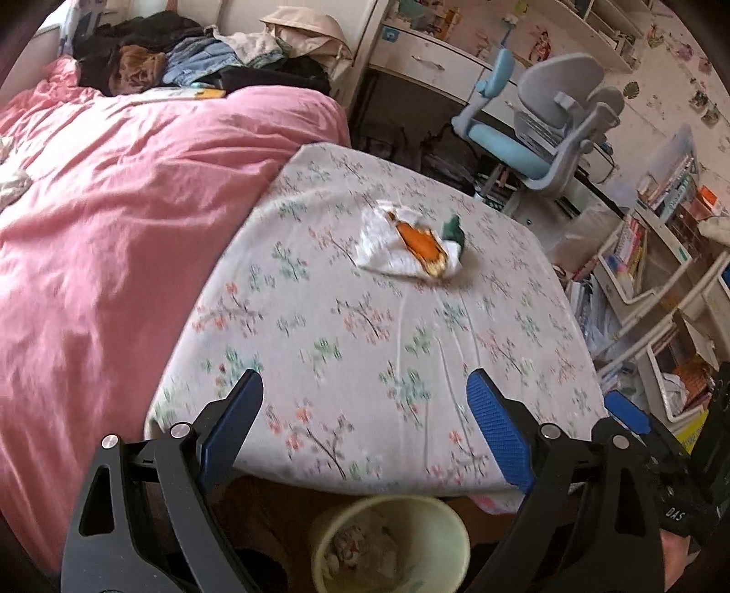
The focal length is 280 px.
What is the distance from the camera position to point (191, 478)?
0.163ft

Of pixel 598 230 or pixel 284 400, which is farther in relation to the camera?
pixel 598 230

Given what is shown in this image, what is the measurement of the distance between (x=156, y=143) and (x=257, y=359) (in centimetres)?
33.9

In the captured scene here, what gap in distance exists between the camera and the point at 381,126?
1412mm

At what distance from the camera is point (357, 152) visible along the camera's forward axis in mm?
466

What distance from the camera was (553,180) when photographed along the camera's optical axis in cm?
63.6

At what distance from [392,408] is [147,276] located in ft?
0.74

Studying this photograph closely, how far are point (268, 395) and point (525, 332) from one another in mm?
307

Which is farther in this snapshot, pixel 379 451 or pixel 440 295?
pixel 440 295

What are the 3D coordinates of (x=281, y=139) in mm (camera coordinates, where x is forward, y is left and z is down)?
(382, 129, -250)

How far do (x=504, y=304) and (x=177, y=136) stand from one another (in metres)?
0.50

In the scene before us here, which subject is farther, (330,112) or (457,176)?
(457,176)

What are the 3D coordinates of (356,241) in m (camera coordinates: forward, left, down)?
(0.318, 0.007, -0.063)

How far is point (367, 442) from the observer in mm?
177

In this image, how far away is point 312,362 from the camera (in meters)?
0.20

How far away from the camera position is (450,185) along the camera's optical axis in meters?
1.35

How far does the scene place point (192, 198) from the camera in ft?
0.79
